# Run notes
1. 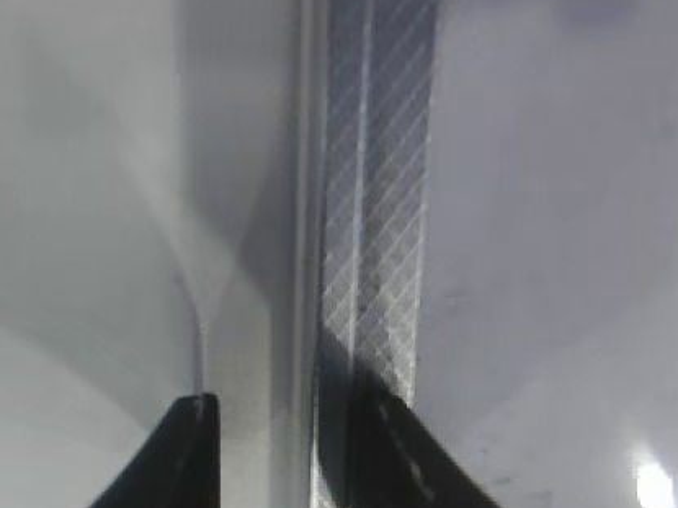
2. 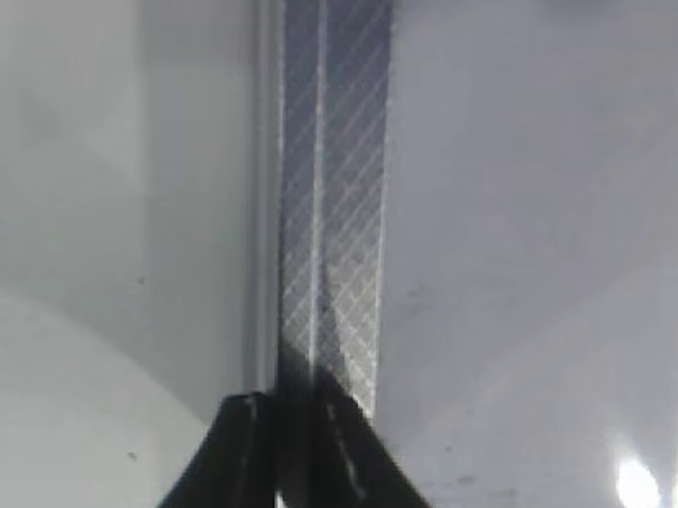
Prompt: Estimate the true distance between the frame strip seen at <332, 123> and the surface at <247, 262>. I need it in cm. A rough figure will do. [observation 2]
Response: About 2 cm, straight-line.

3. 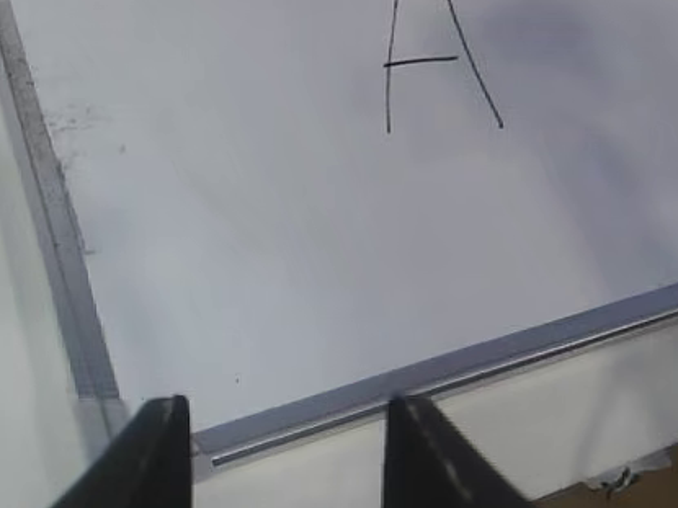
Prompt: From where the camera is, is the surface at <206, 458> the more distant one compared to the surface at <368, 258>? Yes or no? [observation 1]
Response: No

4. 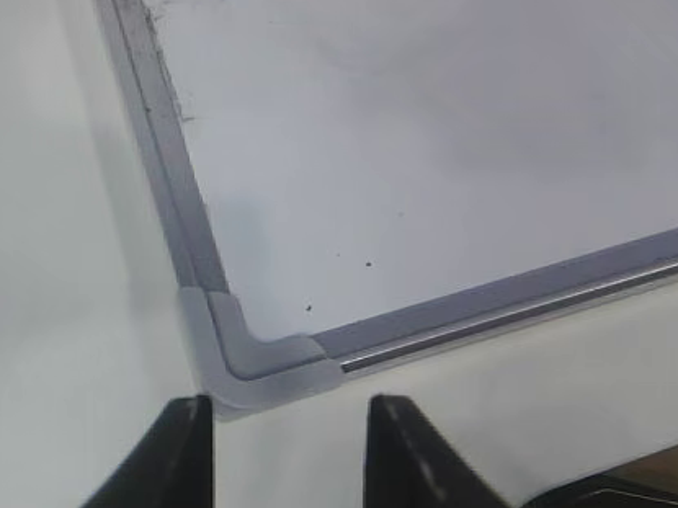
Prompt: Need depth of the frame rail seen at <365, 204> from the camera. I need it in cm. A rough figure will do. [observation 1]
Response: I'd say 12 cm.

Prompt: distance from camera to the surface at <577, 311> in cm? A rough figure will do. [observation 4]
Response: Approximately 30 cm.

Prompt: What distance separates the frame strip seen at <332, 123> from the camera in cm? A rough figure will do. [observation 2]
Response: 10 cm, roughly.

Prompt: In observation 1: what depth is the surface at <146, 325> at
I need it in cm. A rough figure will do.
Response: That's 12 cm.

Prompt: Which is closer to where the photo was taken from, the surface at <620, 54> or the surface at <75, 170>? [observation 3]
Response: Should be the surface at <75, 170>.

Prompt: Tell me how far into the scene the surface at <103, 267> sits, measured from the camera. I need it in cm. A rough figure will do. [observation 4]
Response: About 29 cm from the camera.

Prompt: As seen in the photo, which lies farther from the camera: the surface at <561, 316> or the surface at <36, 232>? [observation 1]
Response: It would be the surface at <561, 316>.

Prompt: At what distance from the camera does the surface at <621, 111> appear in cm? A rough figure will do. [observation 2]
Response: That's 11 cm.

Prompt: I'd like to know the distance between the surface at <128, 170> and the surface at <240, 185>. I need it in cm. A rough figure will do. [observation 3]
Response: About 6 cm, straight-line.

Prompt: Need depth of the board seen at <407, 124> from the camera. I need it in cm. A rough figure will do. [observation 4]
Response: Around 32 cm.

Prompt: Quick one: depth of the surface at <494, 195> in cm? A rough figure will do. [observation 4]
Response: I'd estimate 31 cm.

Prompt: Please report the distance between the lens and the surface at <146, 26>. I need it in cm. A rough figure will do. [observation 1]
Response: The depth is 10 cm.

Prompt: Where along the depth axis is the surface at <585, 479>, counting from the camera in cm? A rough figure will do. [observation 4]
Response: Its depth is about 29 cm.

